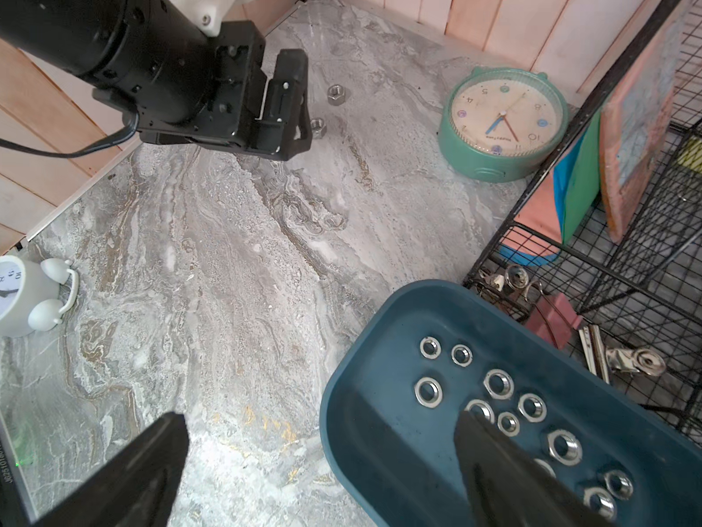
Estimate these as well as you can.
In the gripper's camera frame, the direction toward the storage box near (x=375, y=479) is down.
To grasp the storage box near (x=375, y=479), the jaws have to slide right.
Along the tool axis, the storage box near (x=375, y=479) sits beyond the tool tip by 8.2 centimetres.
